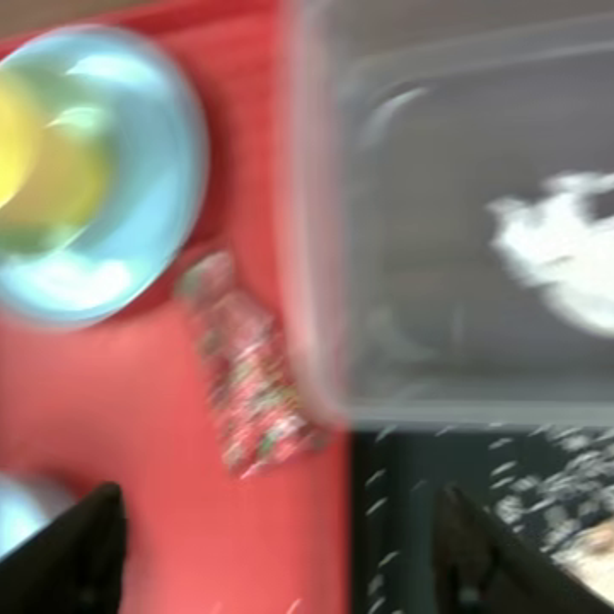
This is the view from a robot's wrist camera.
Q: distance gripper fingertips→the light-blue bowl at pixel (65, 289)? Tell me briefly.
A: About 302mm straight-line.
